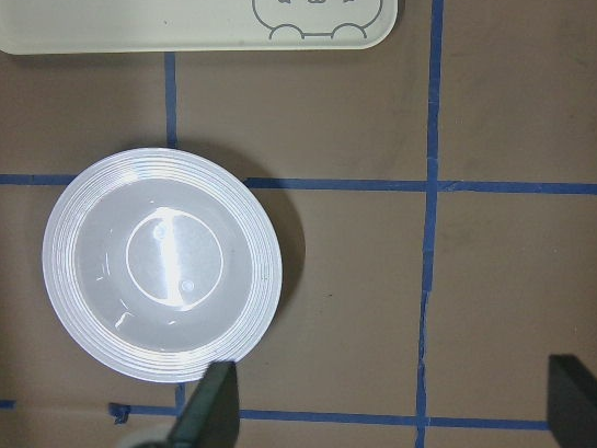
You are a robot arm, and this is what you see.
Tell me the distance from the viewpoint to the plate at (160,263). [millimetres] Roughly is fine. 495 mm.
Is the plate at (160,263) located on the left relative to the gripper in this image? Yes.
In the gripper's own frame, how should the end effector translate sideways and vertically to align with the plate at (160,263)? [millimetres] 199 mm left and 55 mm down.
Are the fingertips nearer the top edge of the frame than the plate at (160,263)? No.
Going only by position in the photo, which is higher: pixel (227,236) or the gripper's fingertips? Pixel (227,236).
